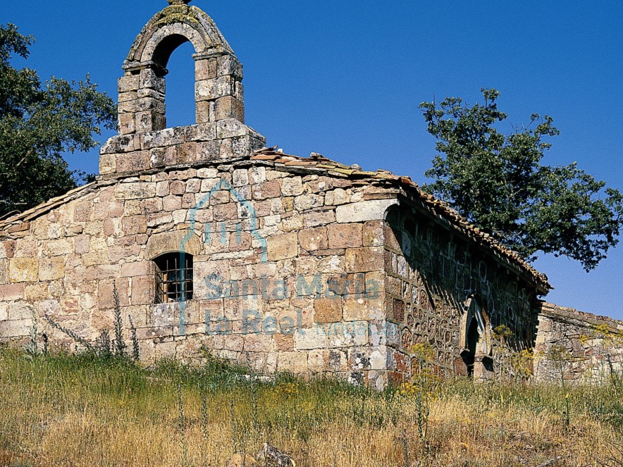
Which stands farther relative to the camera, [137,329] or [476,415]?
[137,329]

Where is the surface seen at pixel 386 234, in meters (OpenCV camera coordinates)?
(1.08, 0.02, 12.56)

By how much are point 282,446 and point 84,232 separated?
7.13 metres

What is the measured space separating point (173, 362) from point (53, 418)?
3.47 meters

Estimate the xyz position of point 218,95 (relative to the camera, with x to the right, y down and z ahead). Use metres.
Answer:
(-1.50, -2.21, 14.00)

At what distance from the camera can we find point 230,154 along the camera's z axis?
44.8 ft

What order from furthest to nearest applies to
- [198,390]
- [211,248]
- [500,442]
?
1. [211,248]
2. [198,390]
3. [500,442]

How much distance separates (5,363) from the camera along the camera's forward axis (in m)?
12.3

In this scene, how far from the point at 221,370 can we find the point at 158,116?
4615mm

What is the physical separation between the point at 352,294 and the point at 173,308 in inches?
120

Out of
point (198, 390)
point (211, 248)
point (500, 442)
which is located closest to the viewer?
point (500, 442)

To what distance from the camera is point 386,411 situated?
10.2 m

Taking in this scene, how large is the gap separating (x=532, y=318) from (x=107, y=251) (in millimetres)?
10804

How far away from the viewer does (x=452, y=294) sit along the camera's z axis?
15.2 m

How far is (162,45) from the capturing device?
1473 cm

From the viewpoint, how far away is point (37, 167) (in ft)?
73.8

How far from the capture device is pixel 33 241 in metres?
14.9

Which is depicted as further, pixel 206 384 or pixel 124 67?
pixel 124 67

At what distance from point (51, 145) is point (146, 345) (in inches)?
426

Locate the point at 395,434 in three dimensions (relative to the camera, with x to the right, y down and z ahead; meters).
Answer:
(0.90, 2.16, 9.32)

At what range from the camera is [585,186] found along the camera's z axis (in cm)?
2507

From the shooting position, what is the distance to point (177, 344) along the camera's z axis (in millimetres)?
13641

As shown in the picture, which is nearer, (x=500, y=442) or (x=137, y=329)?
(x=500, y=442)
